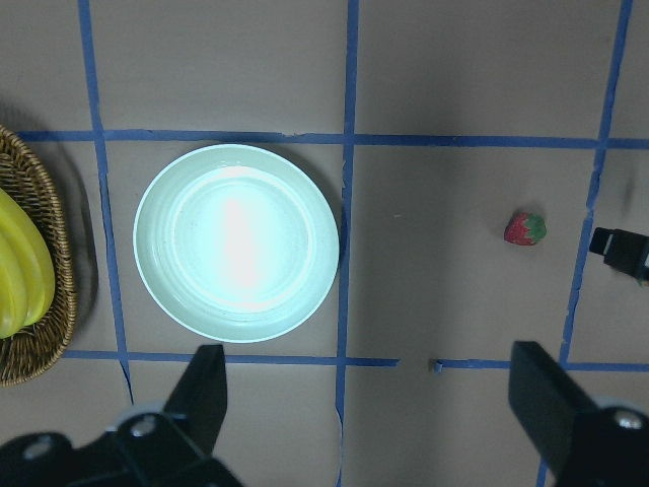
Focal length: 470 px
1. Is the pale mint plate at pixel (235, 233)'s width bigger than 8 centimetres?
Yes.
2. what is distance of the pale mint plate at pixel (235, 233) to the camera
46.8 centimetres, roughly.
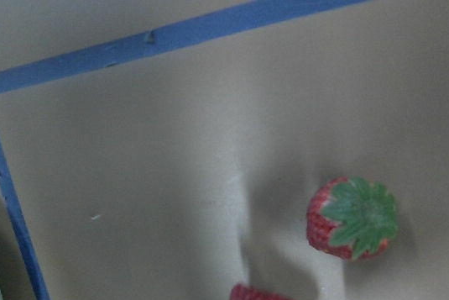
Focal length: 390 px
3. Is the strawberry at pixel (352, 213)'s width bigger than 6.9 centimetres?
No.
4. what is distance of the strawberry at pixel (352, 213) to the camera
13.4 centimetres, roughly.
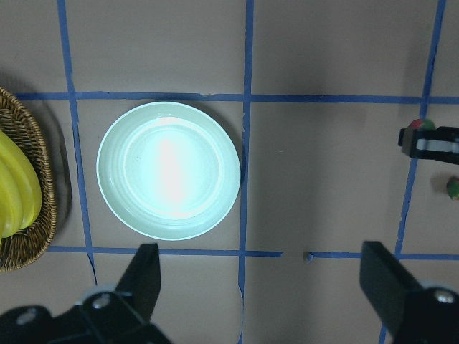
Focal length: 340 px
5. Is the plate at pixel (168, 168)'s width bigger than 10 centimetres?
Yes.
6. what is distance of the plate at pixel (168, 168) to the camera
47.4 centimetres, roughly.
